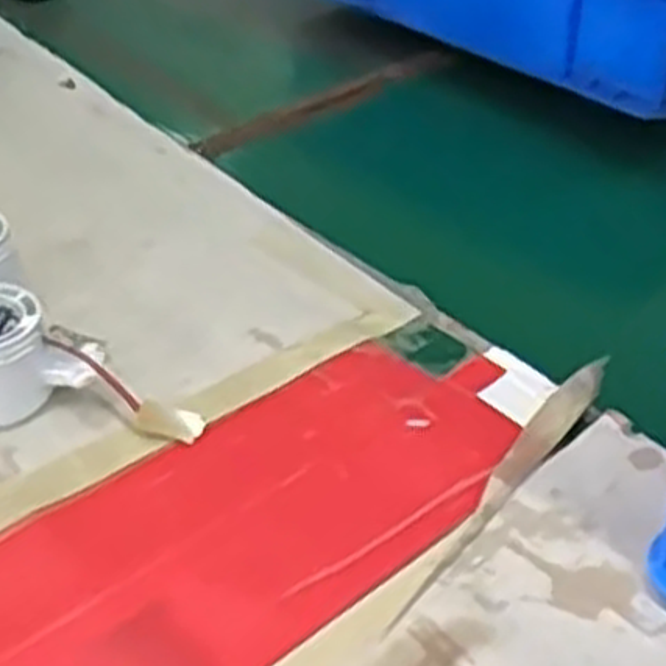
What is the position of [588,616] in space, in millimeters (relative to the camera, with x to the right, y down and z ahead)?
(110, 122, 495)

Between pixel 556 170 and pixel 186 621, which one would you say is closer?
pixel 186 621

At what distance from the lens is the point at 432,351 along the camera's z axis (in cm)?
63.6

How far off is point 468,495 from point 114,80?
26.02 inches

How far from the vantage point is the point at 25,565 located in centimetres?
52.2

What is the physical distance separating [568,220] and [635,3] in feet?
0.653

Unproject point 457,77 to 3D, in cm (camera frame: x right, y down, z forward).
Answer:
(10.1, -20.7, 90.9)

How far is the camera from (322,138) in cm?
89.1

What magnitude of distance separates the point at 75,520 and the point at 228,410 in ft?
0.320

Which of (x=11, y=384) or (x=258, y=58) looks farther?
(x=258, y=58)

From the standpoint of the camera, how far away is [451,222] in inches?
36.78

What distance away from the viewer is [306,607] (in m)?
0.500

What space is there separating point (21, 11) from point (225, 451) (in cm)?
64.3

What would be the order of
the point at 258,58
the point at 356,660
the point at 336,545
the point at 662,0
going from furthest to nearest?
the point at 258,58, the point at 662,0, the point at 336,545, the point at 356,660

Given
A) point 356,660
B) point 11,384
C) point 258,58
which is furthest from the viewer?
point 258,58

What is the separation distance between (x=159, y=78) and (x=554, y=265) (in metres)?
0.412

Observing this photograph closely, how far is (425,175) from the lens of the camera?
0.920m

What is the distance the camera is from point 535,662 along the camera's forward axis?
0.476 meters

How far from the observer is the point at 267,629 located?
1.616 feet

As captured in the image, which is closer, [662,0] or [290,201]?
[662,0]

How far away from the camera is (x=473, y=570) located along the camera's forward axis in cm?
51.5

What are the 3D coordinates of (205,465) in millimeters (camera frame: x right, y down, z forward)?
(-62, 64, 571)

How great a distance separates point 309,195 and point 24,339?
0.362 metres
